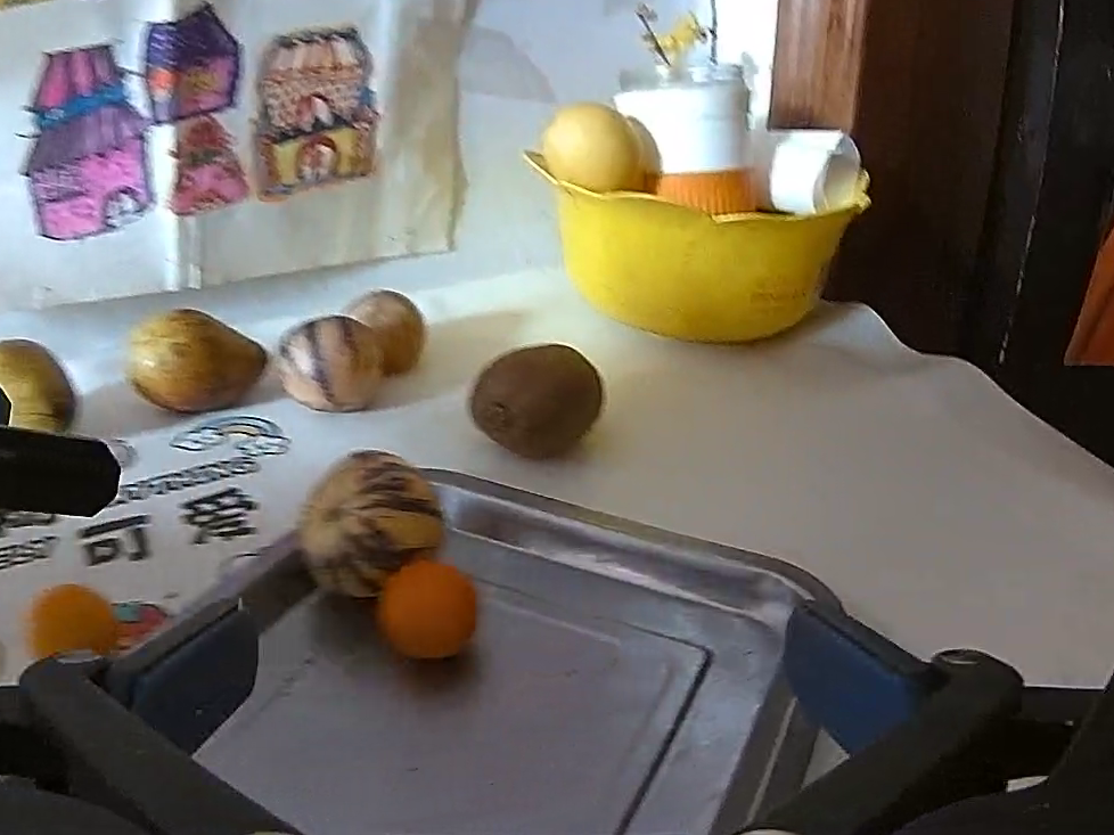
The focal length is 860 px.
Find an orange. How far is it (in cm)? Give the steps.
Pixel: (432, 603)
Edge pixels: (426, 559), (426, 660)
Size in pixels = 660 - 559 = 101 px
True size ≈ 3.3 cm
Depth = focal length * true size / size in pixels = 860 * 3.3 / 101 = 28.1 cm
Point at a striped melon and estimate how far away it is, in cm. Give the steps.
Pixel: (369, 515)
Edge pixels: (309, 567), (423, 478)
Size in pixels = sqrt((423 - 309)^2 + (567 - 478)^2) = 145 px
True size ≈ 5.0 cm
Depth = focal length * true size / size in pixels = 860 * 5.0 / 145 = 29.7 cm
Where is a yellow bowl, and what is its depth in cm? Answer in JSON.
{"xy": [666, 269], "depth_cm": 46.0}
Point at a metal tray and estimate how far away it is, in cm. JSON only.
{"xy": [622, 695], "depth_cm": 26.1}
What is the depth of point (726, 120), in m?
0.461
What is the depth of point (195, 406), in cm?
40.8
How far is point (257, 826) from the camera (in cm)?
5.9
